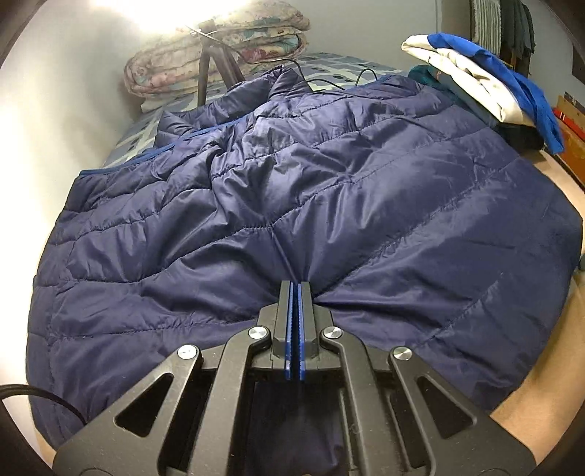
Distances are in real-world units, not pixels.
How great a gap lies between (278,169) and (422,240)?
0.10 m

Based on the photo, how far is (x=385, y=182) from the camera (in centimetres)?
12.5

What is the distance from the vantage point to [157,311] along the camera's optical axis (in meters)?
0.11

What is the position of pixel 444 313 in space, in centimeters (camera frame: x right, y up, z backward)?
(6.9, -3.8, -8.2)

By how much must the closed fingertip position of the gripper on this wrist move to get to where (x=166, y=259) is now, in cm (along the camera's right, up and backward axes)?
(-8.6, 1.6, -0.4)

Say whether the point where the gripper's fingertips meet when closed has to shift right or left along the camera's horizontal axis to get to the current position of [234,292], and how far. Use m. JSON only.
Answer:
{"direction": "left", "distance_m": 0.031}

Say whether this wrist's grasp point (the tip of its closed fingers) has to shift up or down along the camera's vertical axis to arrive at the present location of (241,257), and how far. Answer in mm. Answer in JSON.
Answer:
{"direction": "up", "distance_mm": 21}

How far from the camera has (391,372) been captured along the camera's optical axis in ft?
0.18

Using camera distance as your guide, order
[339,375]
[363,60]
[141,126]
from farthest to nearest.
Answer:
1. [363,60]
2. [141,126]
3. [339,375]

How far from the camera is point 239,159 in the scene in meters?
0.17

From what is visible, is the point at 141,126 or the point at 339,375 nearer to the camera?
the point at 339,375

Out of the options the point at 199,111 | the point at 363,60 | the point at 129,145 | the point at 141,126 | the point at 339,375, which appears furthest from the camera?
the point at 363,60

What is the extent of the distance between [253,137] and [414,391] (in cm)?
19.4

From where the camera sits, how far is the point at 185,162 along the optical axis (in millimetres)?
184

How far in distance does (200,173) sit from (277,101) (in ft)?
0.40

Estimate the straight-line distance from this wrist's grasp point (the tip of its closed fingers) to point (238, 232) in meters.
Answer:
0.05

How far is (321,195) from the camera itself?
0.13m

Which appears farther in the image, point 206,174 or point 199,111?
point 199,111

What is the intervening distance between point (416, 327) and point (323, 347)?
48 mm

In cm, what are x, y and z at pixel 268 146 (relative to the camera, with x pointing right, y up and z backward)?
(-2.0, 6.7, -16.8)

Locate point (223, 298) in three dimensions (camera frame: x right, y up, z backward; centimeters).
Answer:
(-3.7, -3.5, -11.1)

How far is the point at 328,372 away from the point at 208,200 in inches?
5.18

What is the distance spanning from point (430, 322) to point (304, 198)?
97 mm

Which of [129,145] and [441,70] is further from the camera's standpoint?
[129,145]

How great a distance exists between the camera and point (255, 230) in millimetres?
129

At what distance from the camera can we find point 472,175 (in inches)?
4.79

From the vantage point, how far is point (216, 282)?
0.377ft
